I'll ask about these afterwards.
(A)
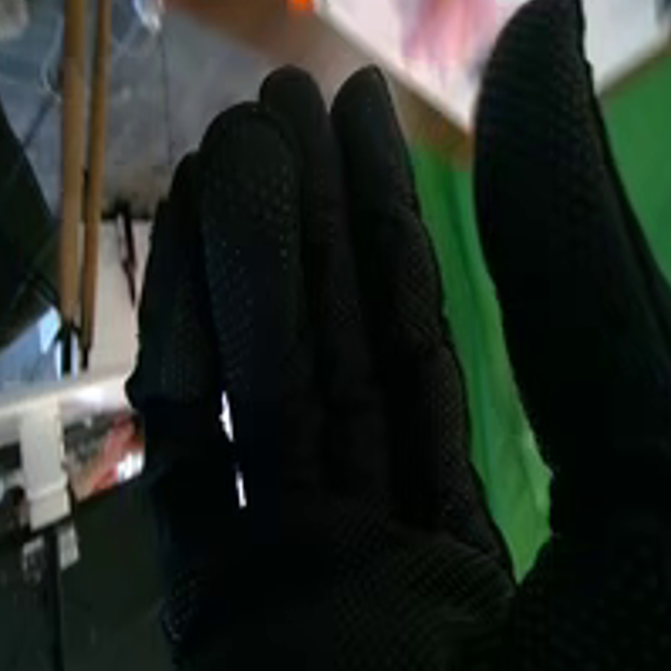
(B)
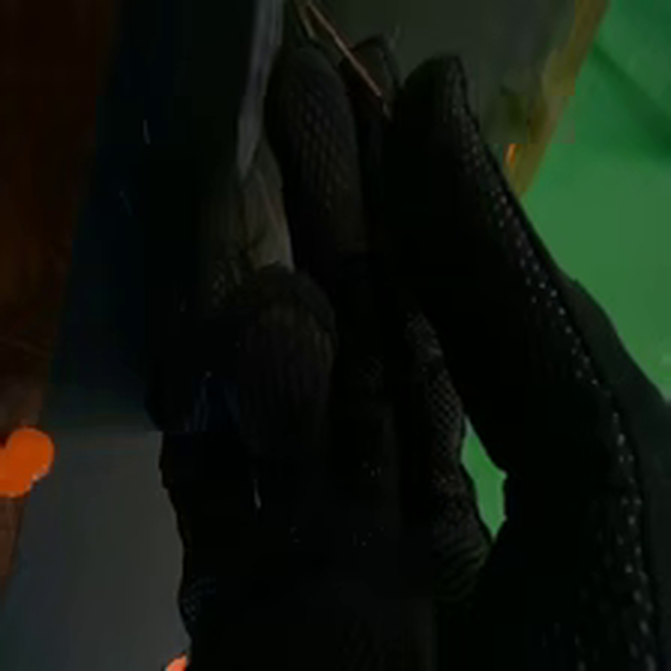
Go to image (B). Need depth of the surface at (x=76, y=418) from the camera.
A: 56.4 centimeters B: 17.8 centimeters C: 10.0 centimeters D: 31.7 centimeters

C: 10.0 centimeters

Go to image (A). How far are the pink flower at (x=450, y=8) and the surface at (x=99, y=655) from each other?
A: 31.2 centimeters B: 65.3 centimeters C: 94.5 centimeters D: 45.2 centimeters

B: 65.3 centimeters

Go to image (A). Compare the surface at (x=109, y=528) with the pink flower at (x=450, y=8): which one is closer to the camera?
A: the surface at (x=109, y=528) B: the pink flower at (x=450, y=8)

B: the pink flower at (x=450, y=8)

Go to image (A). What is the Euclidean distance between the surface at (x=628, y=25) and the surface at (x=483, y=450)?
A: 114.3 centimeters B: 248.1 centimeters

A: 114.3 centimeters

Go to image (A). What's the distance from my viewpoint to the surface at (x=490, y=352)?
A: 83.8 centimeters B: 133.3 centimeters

B: 133.3 centimeters

